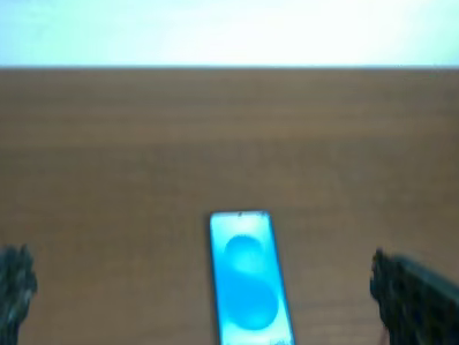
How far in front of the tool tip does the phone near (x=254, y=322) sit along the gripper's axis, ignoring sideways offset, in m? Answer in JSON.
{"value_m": 0.193}

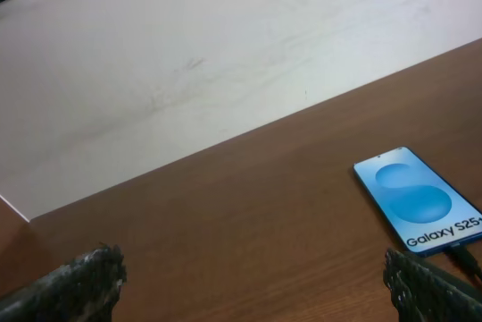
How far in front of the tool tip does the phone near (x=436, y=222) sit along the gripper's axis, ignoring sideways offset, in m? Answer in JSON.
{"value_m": 0.149}

